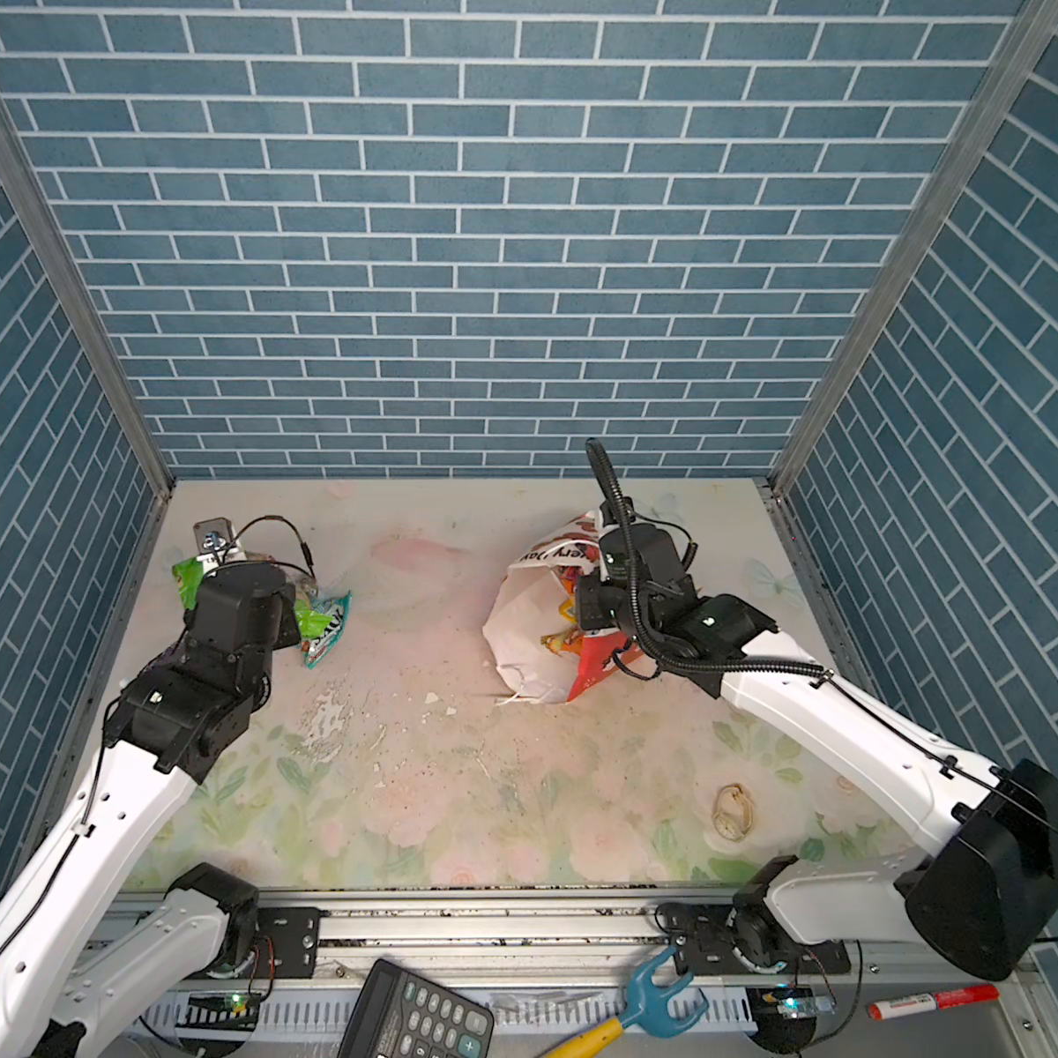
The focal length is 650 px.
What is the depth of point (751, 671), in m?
0.528
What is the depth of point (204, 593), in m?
0.512
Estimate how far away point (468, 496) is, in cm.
123.6
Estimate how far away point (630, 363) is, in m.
1.087
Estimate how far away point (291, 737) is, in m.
0.920
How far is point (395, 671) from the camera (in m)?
0.992
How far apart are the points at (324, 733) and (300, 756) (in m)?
0.044
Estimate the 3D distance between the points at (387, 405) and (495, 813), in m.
0.693
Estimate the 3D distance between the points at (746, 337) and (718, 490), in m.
0.308
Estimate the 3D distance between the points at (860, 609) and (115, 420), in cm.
129.7
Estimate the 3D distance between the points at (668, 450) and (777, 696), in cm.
79.5
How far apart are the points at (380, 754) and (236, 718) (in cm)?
42.7
